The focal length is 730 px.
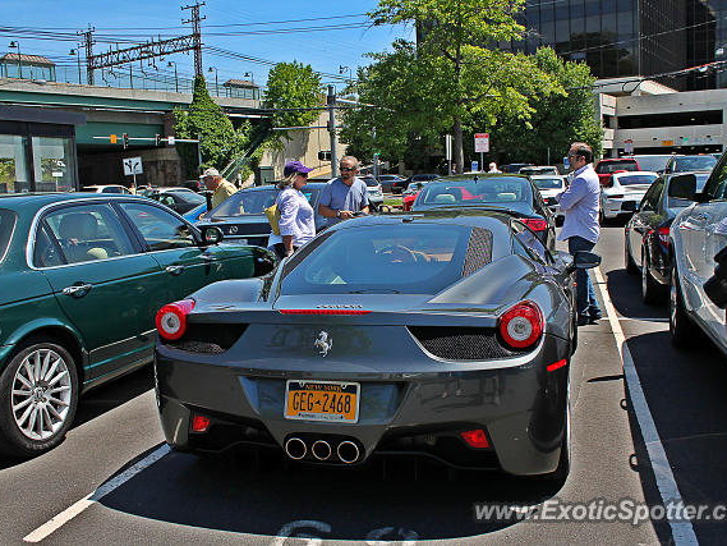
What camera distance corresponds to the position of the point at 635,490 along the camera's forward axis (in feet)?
12.1

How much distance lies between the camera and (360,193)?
873 centimetres

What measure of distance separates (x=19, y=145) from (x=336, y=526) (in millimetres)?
14393

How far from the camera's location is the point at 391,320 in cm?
326

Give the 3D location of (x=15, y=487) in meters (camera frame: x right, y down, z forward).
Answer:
(-1.91, 1.18, 4.03)

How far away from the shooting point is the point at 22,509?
3.73 meters

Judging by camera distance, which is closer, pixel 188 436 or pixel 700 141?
pixel 188 436

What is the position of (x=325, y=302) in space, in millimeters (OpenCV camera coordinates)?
(-183, 141, 3497)

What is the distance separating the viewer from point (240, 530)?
337 centimetres

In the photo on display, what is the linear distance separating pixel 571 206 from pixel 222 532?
5.48 metres

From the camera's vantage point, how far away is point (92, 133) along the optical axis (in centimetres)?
5333

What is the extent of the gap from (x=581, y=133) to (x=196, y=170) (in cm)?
3221

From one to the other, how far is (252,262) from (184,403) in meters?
3.98

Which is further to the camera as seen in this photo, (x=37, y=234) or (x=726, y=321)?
(x=37, y=234)

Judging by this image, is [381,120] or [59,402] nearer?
[59,402]

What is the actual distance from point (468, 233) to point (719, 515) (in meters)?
1.96

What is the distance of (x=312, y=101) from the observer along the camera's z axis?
72698mm

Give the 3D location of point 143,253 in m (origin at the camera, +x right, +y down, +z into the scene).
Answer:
(-1.76, -0.15, 5.88)

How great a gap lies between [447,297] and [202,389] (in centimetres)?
125

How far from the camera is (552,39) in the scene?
67961mm

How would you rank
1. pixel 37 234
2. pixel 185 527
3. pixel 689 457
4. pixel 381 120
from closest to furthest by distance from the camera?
pixel 185 527 < pixel 689 457 < pixel 37 234 < pixel 381 120

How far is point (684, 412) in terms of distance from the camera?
4.84m

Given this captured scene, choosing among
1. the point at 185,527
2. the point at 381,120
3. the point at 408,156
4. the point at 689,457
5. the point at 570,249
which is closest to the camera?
the point at 185,527
